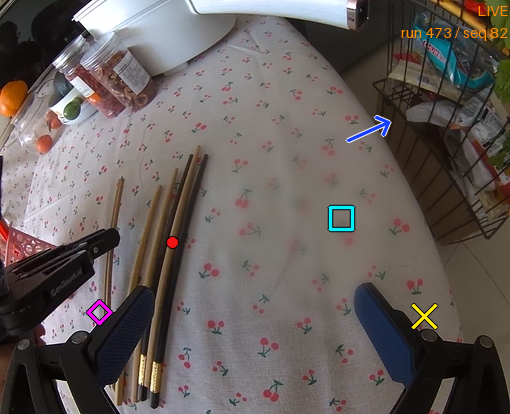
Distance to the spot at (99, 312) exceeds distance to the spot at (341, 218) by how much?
3 cm.

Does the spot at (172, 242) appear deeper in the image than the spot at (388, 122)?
No.

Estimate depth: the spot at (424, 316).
12 cm.

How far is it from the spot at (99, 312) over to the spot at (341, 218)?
25 cm.

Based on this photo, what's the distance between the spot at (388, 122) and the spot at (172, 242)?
38 cm.

